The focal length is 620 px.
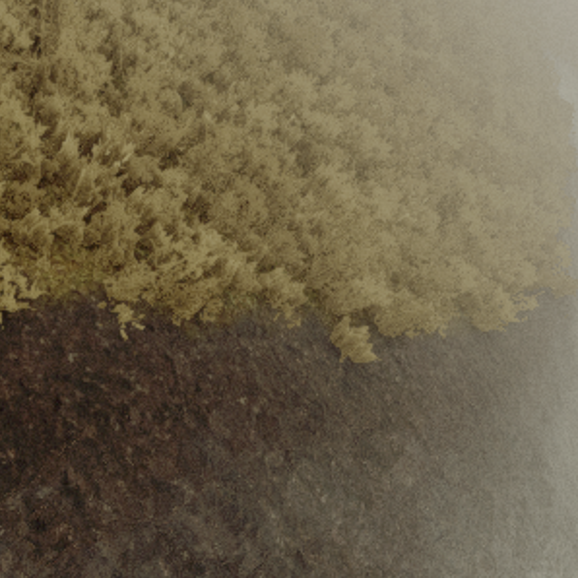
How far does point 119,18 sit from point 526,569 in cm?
824

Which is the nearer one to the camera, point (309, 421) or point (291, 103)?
point (309, 421)

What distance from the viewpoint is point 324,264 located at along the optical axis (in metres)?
7.50

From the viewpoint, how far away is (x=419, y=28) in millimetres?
16006

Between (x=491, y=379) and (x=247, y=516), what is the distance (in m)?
5.93

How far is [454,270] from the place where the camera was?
35.4 feet

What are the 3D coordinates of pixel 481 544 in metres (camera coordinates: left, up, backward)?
(-2.29, -3.09, -7.34)

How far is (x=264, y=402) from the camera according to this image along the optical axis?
6.07m

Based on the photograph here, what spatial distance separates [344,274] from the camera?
7476 mm

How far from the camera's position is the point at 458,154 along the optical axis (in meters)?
13.9

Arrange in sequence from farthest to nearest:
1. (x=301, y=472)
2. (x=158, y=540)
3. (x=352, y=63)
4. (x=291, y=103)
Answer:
(x=352, y=63), (x=291, y=103), (x=301, y=472), (x=158, y=540)

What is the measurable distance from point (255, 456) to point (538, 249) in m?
9.75

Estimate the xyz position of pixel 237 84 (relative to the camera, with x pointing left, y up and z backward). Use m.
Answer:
(0.74, 2.65, -8.76)

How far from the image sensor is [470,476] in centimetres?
798

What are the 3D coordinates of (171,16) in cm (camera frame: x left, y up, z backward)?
(165, 361, -896)

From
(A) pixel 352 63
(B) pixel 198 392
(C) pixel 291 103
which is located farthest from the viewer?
(A) pixel 352 63

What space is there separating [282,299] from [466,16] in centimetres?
1719

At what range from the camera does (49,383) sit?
178 inches

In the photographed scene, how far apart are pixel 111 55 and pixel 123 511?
5.33m

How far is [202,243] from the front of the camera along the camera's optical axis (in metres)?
5.78

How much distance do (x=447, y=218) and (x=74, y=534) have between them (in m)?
9.26

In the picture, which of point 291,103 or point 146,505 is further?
point 291,103

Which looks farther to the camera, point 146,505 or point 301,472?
point 301,472
